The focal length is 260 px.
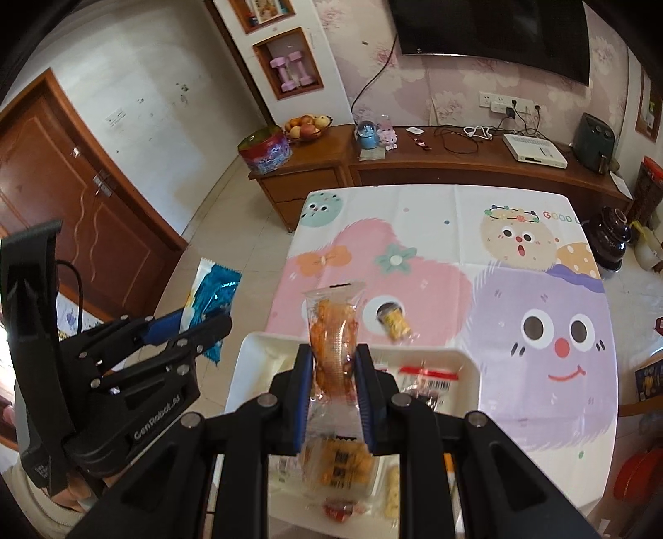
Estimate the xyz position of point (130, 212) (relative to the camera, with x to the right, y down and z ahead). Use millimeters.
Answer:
(-1586, -574, 1458)

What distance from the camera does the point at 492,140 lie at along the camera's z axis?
0.983 meters

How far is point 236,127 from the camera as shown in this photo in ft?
7.276

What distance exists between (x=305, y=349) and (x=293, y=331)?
1.064 feet

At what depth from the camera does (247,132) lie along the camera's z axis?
237.5 centimetres

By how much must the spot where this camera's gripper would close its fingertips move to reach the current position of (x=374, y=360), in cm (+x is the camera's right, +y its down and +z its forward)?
(5.3, 6.1, 18.9)

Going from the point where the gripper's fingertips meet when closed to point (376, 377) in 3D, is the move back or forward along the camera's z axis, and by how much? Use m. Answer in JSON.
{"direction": "back", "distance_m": 0.039}

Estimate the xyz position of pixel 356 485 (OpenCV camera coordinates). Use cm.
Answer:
(3.0, 24.8, 24.2)

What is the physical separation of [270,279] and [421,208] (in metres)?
1.050

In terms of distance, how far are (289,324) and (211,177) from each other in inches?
88.61

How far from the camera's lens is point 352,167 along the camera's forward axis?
1.140m

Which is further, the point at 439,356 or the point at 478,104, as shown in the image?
the point at 478,104

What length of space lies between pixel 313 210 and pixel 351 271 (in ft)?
0.675

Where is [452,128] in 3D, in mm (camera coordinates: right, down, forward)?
(672, -882, 1110)

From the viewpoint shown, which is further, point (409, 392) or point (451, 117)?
point (451, 117)

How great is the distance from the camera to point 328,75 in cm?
95.4

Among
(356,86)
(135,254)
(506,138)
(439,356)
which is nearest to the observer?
(439,356)

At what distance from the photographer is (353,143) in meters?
1.139

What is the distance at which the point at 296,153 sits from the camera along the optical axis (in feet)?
3.694

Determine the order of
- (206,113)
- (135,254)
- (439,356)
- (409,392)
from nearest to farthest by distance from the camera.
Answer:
(439,356) < (409,392) < (135,254) < (206,113)

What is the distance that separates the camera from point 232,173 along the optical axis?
2283 mm

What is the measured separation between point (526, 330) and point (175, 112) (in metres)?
2.557

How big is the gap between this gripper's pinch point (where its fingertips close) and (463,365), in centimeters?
22.7

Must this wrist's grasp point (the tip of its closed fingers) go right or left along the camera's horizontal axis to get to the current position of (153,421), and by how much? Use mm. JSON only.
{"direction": "left", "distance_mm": 78}

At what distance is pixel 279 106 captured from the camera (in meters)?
1.146

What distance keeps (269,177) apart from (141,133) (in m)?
1.325

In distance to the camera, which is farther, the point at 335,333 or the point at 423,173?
the point at 423,173
